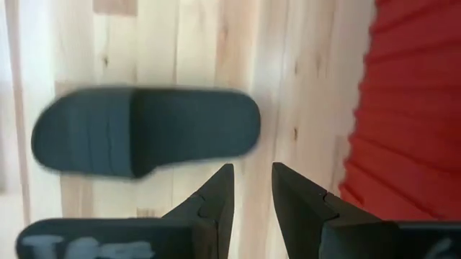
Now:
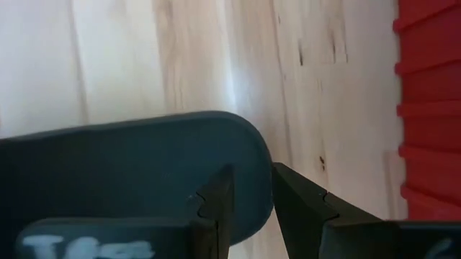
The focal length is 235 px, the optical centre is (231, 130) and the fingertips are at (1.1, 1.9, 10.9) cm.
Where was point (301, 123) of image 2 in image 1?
[288, 106]
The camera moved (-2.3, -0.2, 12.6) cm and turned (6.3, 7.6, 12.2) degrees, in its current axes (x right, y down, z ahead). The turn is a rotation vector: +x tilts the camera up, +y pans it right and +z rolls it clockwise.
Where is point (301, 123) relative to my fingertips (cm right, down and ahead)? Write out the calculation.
In image 1: (288, 106)
Lens distortion: small
With the camera's turn undone = (288, 106) rotated by (-6.3, -7.6, -12.2) degrees = (252, 124)
Parallax in x = 252 - 301 = -49 px
Pixels from centre = 252 - 231 = 21 px
Depth = (focal length * move right - pixels from centre * move ahead) / parallax = (235 * (-2.3) - 21 * 12.6) / (-49) = (-540.5 - 264.6) / (-49) = -805.1 / (-49) = 16.4 cm
Right of the camera = (x - centre x) * depth / focal length = (301 - 231) * 16.4 / 235 = 4.9 cm
Down from the camera = (y - centre y) * depth / focal length = (123 - 130) * 16.4 / 235 = -0.5 cm
From the fingertips = (right, down, depth) - fingertips = (4.9, -0.5, 16.4) - (1.1, 1.9, 10.9) = (3.8, -2.4, 5.5) cm
Is that point where the fingertips would close? no
